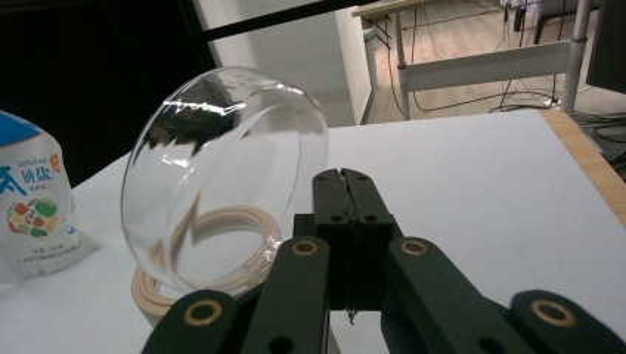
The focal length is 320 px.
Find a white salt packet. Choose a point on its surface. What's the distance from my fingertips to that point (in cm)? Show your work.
Where the fingertips would meet: at (337, 195), depth ≈ 11.2 cm
White salt packet: at (45, 245), depth ≈ 33.1 cm
Forward = object depth - fingertip depth = 33.1 - 11.2 = 21.9 cm
Right of the fingertips ≈ -28.7 cm
Down from the fingertips ≈ 6.5 cm
Straight-line distance = √(forward² + right² + down²) = √(21.9² + (-28.7)² + 6.5²) = 36.7 cm
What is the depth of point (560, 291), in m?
0.204
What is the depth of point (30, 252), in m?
0.332
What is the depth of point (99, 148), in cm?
124.0
